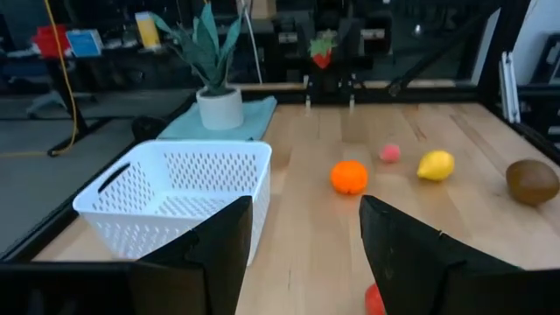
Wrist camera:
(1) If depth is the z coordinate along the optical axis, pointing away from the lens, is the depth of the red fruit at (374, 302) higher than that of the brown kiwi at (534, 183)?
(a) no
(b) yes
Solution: (a) no
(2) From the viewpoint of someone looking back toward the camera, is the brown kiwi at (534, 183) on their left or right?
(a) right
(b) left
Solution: (b) left
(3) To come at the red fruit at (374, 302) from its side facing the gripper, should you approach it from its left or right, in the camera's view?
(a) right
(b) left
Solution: (b) left
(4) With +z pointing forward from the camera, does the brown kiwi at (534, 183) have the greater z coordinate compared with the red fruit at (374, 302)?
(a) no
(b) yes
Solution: (b) yes
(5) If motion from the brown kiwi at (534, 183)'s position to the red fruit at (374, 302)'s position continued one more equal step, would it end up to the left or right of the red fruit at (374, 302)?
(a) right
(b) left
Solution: (b) left
